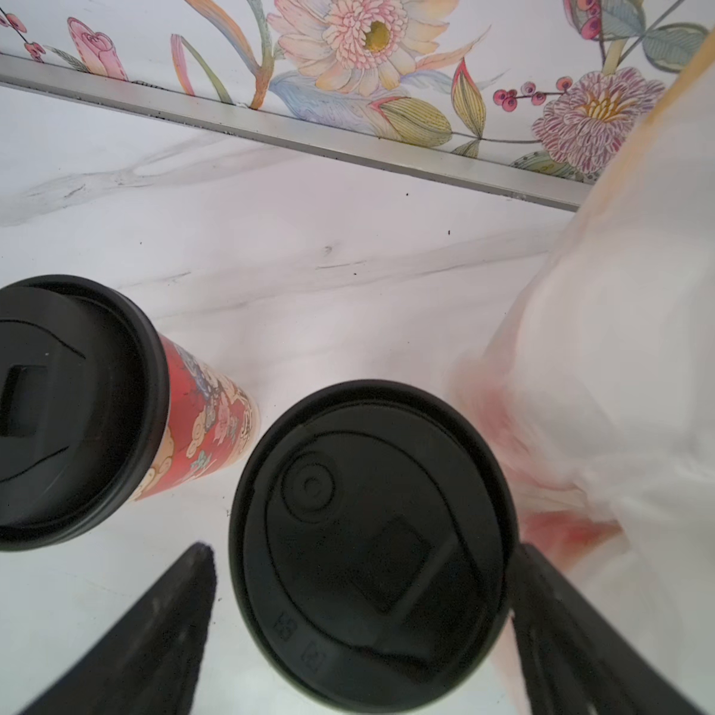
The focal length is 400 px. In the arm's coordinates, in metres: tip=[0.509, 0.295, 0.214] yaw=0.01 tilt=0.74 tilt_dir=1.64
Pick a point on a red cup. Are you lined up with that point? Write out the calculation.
Red cup: at (369, 544)
Spot straight below the gripper: (364, 557)
Gap right in the picture ≈ 0.002 m
Gap up in the picture ≈ 0.003 m
Picture right, in the arm's axes = (cos(yaw), sin(yaw)) = (cos(0.01), sin(0.01)) = (1.000, 0.010)
Picture up, in the arm's axes = (-sin(yaw), cos(yaw)) = (-0.010, 1.000)
Move = gap right × picture right + gap up × picture up = 0.002 × (1.000, 0.010) + 0.003 × (-0.010, 1.000) = (0.002, 0.003) m
Target = tip + move = (0.509, 0.295) + (0.002, 0.003) = (0.511, 0.298) m
Distance to move = √(0.002² + 0.003²) = 0.004 m
Lined up (within 0.02 m)? 0.004 < 0.02, so yes
